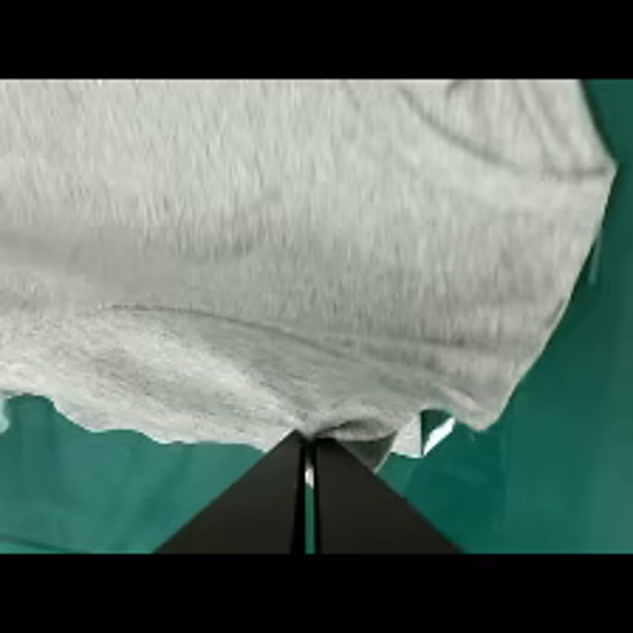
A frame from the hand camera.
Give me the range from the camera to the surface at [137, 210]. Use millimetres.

277 millimetres

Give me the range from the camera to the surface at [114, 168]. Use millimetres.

273 millimetres

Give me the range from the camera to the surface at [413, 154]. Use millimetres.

239 millimetres

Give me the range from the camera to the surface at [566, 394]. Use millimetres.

286 millimetres

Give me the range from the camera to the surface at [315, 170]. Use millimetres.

249 millimetres

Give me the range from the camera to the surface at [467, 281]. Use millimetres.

250 millimetres

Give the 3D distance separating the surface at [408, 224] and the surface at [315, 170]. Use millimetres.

41 millimetres

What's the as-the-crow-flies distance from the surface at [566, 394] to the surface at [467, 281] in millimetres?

80 millimetres

